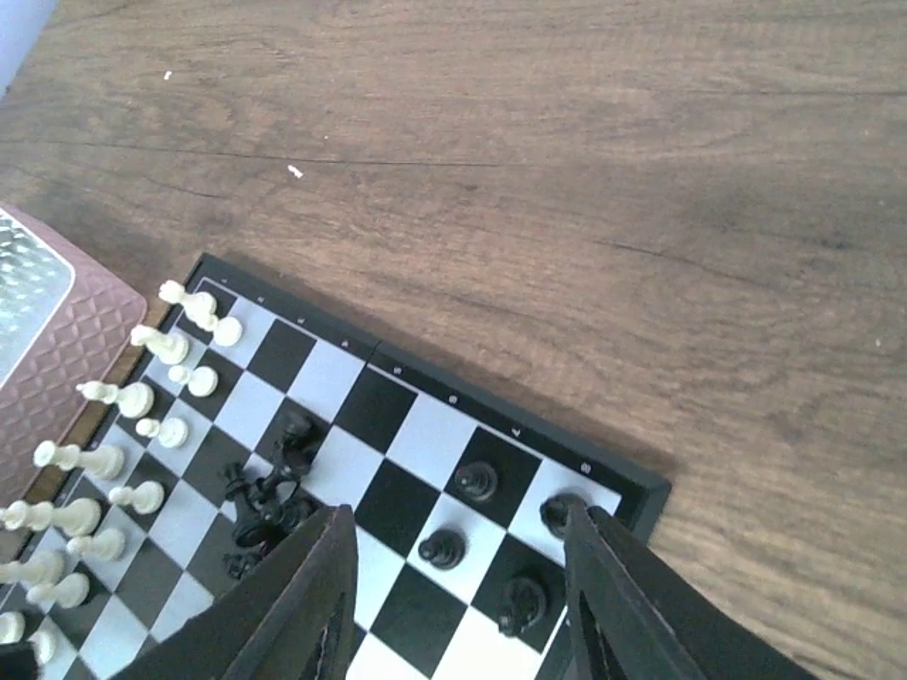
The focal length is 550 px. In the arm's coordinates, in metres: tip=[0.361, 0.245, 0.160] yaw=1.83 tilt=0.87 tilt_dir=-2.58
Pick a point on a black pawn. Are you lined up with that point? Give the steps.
Black pawn: at (442, 548)
Going straight down, the gripper lands at: (580, 553)
Gap right in the image: about -0.047 m
Gap up in the image: about 0.001 m
Image right, in the arm's axes = (cos(yaw), sin(yaw)) = (cos(1.83), sin(1.83)) = (-0.256, 0.967)
Image up, in the arm's axes = (-sin(yaw), cos(yaw)) = (-0.967, -0.256)
Move = gap right * image right + gap up * image up = -0.047 * (-0.256, 0.967) + 0.001 * (-0.967, -0.256) = (0.011, -0.046) m
New position = tip + move = (0.361, 0.245) + (0.011, -0.046) = (0.372, 0.199) m
Distance to move = sqrt(0.011^2 + (-0.046)^2) = 0.047 m
Lined up (within 0.02 m)? 0.047 >= 0.02, so no
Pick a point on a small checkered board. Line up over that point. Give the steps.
Small checkered board: at (404, 421)
Going straight down, the gripper lands at: (580, 553)
Gap right in the image: about -0.070 m
Gap up in the image: about 0.055 m
Image right, in the arm's axes = (cos(yaw), sin(yaw)) = (cos(1.83), sin(1.83)) = (-0.256, 0.967)
Image up, in the arm's axes = (-sin(yaw), cos(yaw)) = (-0.967, -0.256)
Move = gap right * image right + gap up * image up = -0.070 * (-0.256, 0.967) + 0.055 * (-0.967, -0.256) = (-0.035, -0.082) m
New position = tip + move = (0.361, 0.245) + (-0.035, -0.082) = (0.326, 0.163) m
Distance to move = sqrt((-0.035)^2 + (-0.082)^2) = 0.089 m
Lined up before moving (within 0.02 m)? 0.089 >= 0.02, so no
